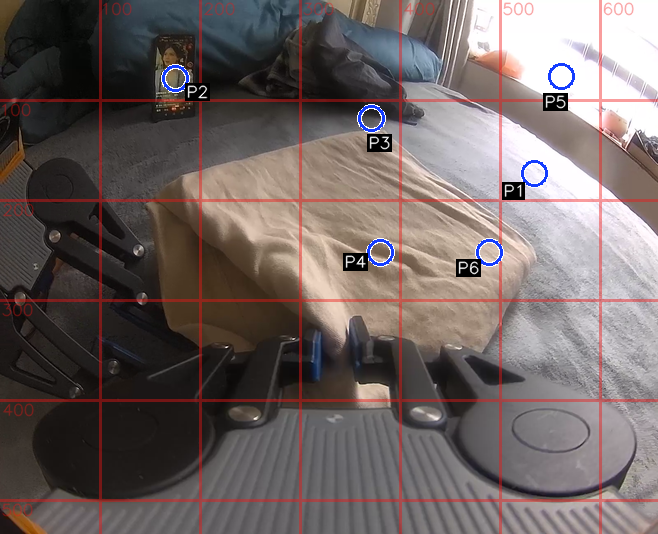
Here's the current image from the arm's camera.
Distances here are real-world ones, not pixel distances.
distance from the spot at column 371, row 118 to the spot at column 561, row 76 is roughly 196.9 centimetres
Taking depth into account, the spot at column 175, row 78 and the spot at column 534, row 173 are 72.9 centimetres apart.
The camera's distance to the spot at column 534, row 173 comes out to 54.7 centimetres.
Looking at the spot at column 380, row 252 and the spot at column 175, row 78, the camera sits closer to the spot at column 380, row 252.
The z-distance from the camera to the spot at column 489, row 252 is 24.2 centimetres.
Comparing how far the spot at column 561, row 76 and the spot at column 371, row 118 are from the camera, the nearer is the spot at column 371, row 118.
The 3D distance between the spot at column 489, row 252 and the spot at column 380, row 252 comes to 10.4 centimetres.
